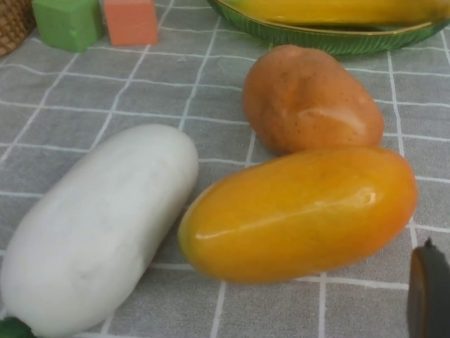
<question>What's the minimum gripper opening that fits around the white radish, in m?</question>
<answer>I'd put it at 0.055 metres.</answer>
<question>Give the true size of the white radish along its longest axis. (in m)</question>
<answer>Around 0.114 metres long.</answer>
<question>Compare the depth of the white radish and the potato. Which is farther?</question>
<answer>The potato lies farther out.</answer>
